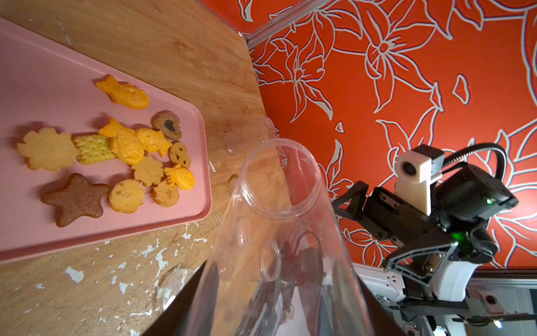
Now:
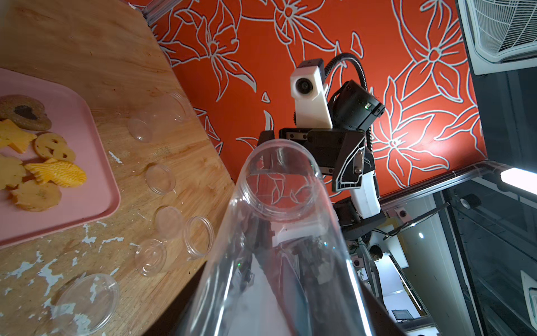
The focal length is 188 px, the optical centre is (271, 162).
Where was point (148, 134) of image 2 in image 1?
[235, 148]
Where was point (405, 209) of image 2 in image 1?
[495, 296]
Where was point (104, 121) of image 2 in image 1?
[209, 134]
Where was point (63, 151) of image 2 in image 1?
[184, 158]
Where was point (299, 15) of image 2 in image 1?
[395, 51]
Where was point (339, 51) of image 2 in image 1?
[436, 95]
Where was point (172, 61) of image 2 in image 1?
[260, 81]
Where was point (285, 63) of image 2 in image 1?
[368, 97]
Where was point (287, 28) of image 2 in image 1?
[378, 63]
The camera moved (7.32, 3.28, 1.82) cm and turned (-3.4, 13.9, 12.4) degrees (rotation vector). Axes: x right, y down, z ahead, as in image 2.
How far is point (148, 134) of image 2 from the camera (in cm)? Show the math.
Match in image 1: (235, 148)
Lens distortion: small
Without the rotation = (235, 148) rotated by (3.4, -13.9, -12.4) degrees = (181, 149)
Parallax in x = 181 − 148 = 33 px
Pixels from centre = 181 − 271 = -90 px
Depth = (focal length × move right − pixels from centre × move ahead) ÷ parallax = (188 × 7.32 − (-90) × 1.82) ÷ 33 = (1376.16 − (-163.8)) ÷ 33 = 1539.96 ÷ 33 = 46.7 cm
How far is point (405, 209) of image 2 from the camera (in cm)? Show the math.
Match in image 1: (495, 296)
Lens distortion: small, but non-square pixels can throw off triangulation
Depth by eye ≈ 79.2 cm
